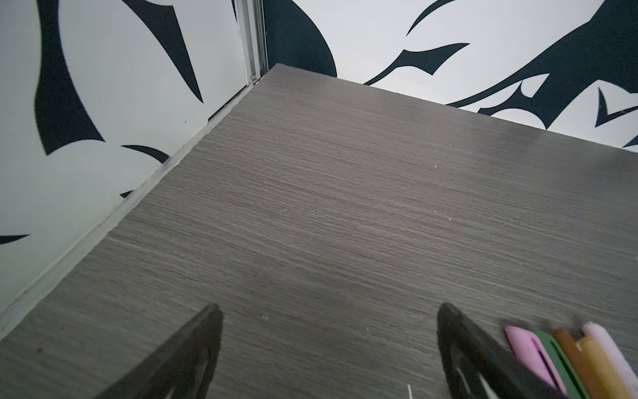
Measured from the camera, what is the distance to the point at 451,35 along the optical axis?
13.73 inches

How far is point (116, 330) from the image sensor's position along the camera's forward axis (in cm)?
14.1

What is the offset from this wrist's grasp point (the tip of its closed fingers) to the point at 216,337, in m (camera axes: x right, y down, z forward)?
(-0.046, 0.007, -0.001)

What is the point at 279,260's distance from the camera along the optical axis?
0.182m

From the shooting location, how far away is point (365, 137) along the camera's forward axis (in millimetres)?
308

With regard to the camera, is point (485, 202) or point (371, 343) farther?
point (485, 202)

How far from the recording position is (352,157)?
0.278m

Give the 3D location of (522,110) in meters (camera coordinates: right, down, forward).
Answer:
(0.352, -0.135, 0.397)

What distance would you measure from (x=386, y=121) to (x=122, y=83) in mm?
322

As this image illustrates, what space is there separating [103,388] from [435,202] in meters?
0.285

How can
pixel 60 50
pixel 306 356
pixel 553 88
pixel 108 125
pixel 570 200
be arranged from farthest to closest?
pixel 553 88
pixel 570 200
pixel 108 125
pixel 60 50
pixel 306 356

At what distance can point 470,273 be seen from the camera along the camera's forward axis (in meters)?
0.192

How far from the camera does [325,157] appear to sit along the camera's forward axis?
0.272m

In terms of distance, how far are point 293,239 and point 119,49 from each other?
0.799ft

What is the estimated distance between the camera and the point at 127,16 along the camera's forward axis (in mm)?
216

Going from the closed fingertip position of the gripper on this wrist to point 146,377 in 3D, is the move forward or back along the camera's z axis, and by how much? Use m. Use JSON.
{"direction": "back", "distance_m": 0.036}

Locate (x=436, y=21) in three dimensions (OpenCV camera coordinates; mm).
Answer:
(171, -245, 342)

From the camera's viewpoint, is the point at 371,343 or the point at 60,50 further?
the point at 60,50

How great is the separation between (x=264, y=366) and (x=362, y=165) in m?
0.204

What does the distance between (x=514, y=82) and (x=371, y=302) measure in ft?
1.398

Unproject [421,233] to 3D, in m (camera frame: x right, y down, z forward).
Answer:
(0.092, 0.038, 0.213)

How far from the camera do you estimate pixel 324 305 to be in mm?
163

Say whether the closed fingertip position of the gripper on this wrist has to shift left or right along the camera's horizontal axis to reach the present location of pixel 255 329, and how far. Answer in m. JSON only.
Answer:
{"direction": "left", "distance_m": 0.047}

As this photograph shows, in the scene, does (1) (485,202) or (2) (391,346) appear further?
(1) (485,202)

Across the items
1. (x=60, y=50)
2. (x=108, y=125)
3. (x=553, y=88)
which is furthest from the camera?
(x=553, y=88)

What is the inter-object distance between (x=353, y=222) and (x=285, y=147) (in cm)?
12.7

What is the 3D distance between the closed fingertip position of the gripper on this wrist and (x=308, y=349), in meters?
0.068
